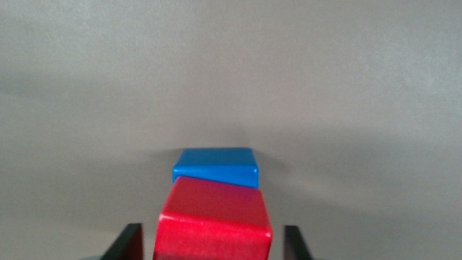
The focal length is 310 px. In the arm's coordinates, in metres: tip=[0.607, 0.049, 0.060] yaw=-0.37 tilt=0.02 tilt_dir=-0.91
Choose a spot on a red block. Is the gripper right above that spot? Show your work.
Red block: at (211, 253)
Going straight down, the gripper lands at: (215, 238)
Gap right in the image: about 0.000 m
Gap up in the image: about 0.011 m, ignoring height (the point only appears below the landing spot because of the viewpoint)
Image right, in the arm's axes = (cos(yaw), sin(yaw)) = (cos(-0.37), sin(-0.37)) = (0.932, -0.362)
Image up, in the arm's axes = (-sin(yaw), cos(yaw)) = (0.362, 0.932)
Move = gap right * image right + gap up * image up = 0.000 * (0.932, -0.362) + 0.011 * (0.362, 0.932) = (0.004, 0.010) m
Goal = tip + move = (0.607, 0.049) + (0.004, 0.010) = (0.611, 0.059) m
Length of the move = sqrt(0.004^2 + 0.010^2) = 0.011 m
Lined up (within 0.02 m)? 0.011 < 0.02, so yes
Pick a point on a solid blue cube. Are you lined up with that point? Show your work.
Solid blue cube: at (216, 165)
Going straight down, the gripper lands at: (215, 238)
Gap right in the image: about 0.001 m
Gap up in the image: about 0.036 m
Image right, in the arm's axes = (cos(yaw), sin(yaw)) = (cos(-0.37), sin(-0.37)) = (0.932, -0.362)
Image up, in the arm's axes = (-sin(yaw), cos(yaw)) = (0.362, 0.932)
Move = gap right * image right + gap up * image up = 0.001 * (0.932, -0.362) + 0.036 * (0.362, 0.932) = (0.014, 0.033) m
Goal = tip + move = (0.607, 0.049) + (0.014, 0.033) = (0.621, 0.082) m
Length of the move = sqrt(0.014^2 + 0.033^2) = 0.036 m
Lined up (within 0.02 m)? 0.036 >= 0.02, so no
